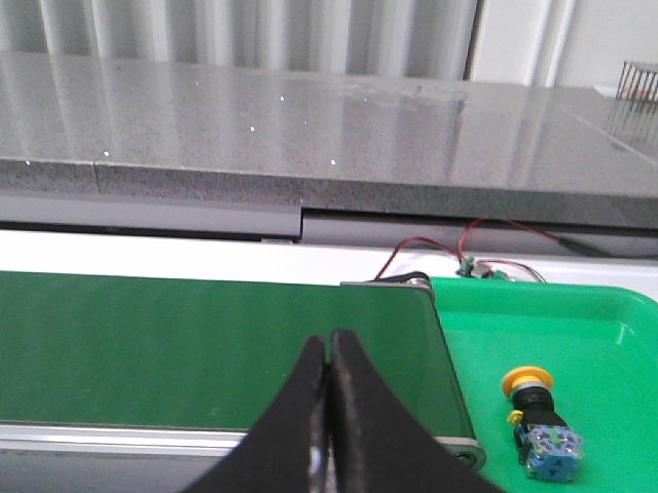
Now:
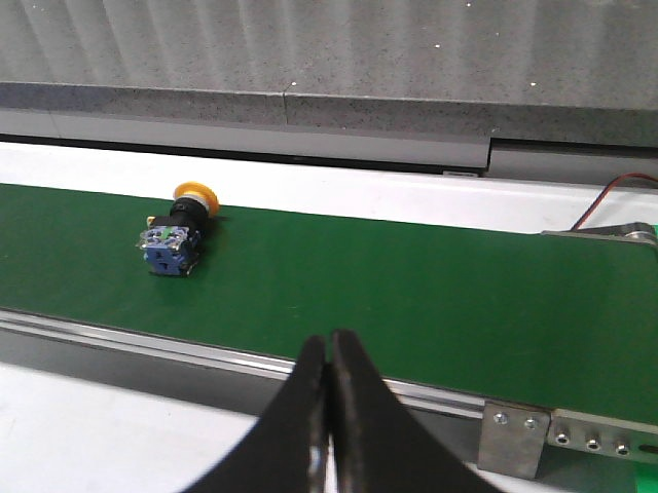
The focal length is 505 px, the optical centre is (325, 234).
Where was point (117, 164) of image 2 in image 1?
out of view
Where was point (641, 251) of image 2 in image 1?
[418, 294]
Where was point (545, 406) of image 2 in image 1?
hidden
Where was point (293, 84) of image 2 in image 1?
[106, 154]
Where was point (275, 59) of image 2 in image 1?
[88, 131]
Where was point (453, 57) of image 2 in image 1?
[266, 138]
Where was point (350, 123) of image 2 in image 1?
[166, 193]
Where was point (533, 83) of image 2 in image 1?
[333, 162]
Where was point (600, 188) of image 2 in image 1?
[392, 250]
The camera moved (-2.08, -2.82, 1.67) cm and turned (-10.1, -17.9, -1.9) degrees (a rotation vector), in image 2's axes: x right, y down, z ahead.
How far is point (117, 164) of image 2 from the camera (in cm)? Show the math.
Match in image 1: out of view, so can't triangulate
Depth by eye: about 66.3 cm
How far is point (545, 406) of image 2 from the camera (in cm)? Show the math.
Match in image 1: hidden, so can't triangulate
Depth by eye: about 27.1 cm
